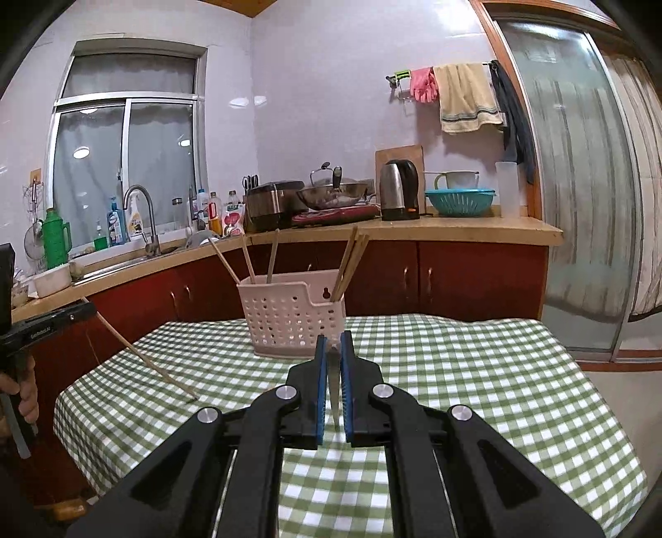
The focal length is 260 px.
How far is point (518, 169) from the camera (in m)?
0.786
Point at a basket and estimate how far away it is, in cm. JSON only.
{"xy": [288, 311], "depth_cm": 42.0}
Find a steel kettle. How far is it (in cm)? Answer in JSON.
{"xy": [398, 178], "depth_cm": 84.4}
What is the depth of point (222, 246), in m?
0.951
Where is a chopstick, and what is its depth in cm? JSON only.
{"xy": [189, 391], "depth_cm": 35.0}
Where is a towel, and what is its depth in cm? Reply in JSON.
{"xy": [467, 102], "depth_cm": 78.4}
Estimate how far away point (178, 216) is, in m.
1.356
